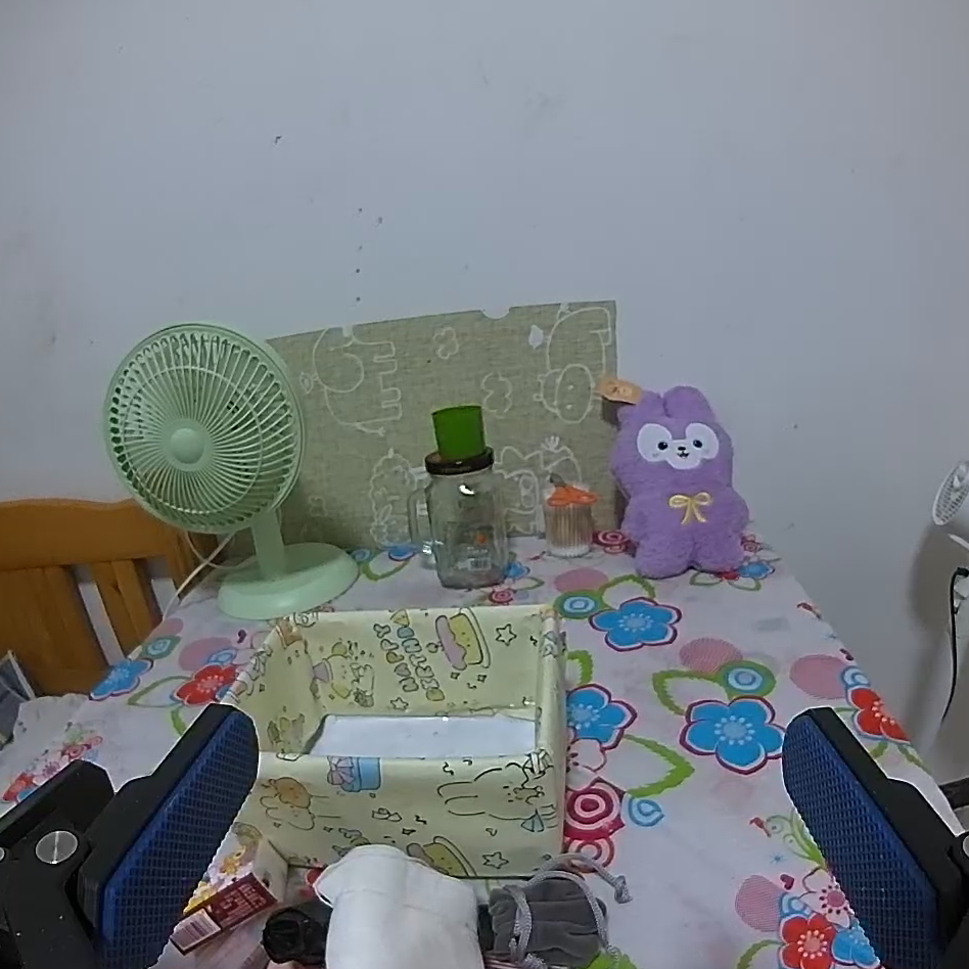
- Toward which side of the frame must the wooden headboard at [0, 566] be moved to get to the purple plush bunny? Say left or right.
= right
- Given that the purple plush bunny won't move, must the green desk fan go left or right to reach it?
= right
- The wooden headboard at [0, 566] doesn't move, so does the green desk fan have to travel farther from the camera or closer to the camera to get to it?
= farther
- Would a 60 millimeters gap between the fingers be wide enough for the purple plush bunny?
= Nope.
